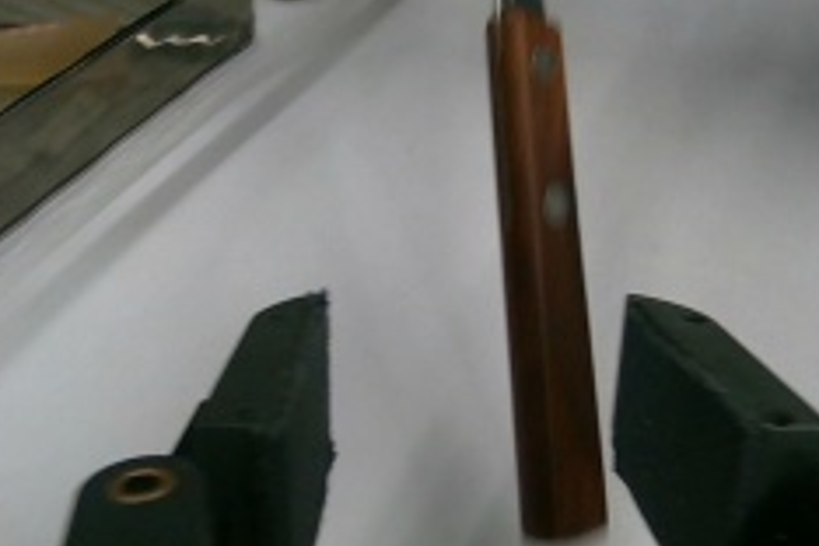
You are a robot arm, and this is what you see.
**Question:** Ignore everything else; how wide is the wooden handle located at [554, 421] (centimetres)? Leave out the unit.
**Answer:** 1.2

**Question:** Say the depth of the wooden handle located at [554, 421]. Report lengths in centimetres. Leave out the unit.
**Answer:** 10.6

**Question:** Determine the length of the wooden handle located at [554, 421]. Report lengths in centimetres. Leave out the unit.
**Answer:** 8.2

